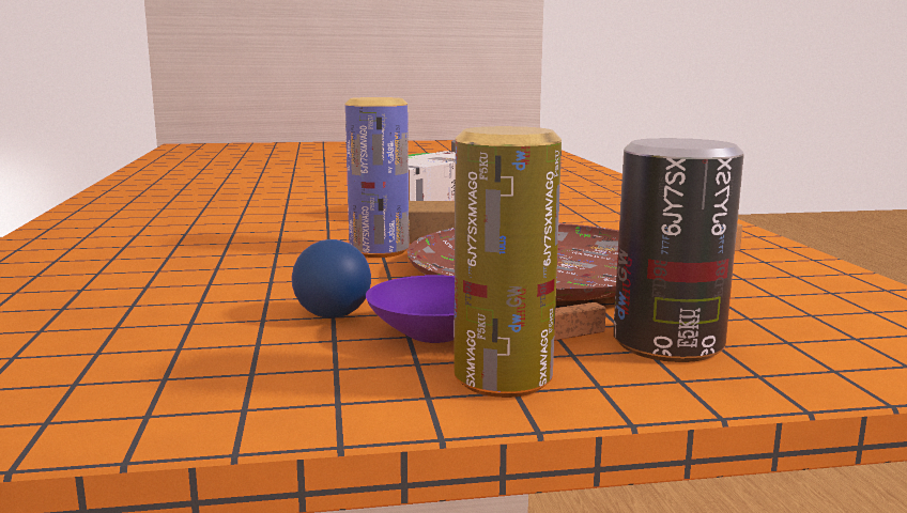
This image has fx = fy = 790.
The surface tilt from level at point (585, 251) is 2°.
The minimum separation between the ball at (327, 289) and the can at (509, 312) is 99 millimetres.
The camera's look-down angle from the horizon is 14°.
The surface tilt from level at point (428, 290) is 50°.
